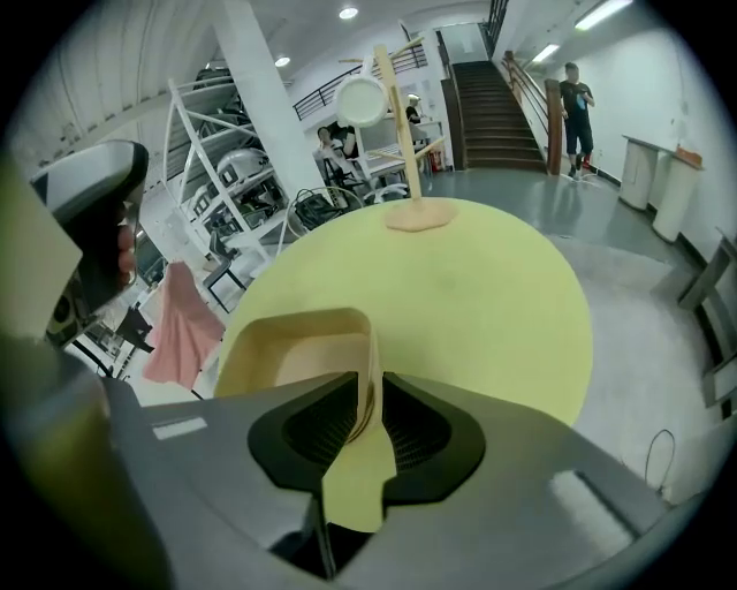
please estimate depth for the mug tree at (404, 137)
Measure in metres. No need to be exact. About 0.25 m
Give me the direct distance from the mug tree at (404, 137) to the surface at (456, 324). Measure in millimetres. About 318 mm
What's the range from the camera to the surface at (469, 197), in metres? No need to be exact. About 1.42 m
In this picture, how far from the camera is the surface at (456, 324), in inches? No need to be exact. About 7 in
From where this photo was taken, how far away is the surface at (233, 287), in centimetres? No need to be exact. About 206 cm
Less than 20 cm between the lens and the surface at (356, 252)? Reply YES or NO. NO
